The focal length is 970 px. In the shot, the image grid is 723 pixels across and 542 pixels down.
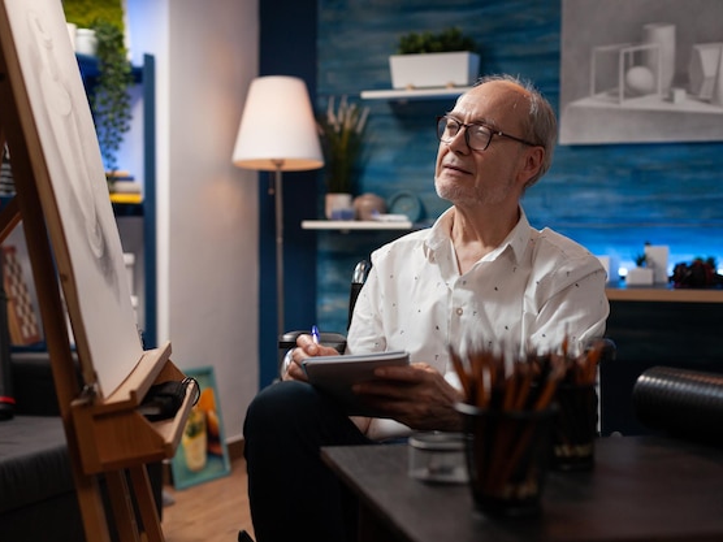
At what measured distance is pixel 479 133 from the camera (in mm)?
2275

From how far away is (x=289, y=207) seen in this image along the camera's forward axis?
4.59 metres

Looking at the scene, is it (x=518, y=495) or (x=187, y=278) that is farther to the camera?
(x=187, y=278)

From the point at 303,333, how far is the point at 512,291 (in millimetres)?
511

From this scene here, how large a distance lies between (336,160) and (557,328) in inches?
95.2

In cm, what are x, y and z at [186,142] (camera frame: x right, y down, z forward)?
(-73, -54, 405)

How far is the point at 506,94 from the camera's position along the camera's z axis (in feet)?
7.47

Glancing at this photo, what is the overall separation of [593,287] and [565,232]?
1965mm

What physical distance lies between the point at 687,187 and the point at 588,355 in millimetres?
2826

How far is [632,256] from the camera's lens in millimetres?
3951

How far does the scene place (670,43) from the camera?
387 cm

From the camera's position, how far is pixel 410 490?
3.72 feet

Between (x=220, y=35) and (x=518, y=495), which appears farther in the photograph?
(x=220, y=35)

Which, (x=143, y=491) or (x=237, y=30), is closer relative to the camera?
(x=143, y=491)

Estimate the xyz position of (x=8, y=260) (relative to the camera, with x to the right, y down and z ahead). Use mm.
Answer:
(-1337, -39, 3675)

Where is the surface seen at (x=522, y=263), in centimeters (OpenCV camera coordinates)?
(37, -2, 221)

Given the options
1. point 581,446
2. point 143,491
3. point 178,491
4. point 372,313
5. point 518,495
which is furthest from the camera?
point 178,491

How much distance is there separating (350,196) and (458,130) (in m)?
2.02

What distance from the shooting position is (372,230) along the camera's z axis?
4.42 m

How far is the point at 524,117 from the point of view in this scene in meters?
2.30

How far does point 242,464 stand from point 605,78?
7.49ft

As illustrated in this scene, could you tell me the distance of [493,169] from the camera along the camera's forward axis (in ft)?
7.49

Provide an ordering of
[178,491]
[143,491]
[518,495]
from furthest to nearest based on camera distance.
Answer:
1. [178,491]
2. [143,491]
3. [518,495]
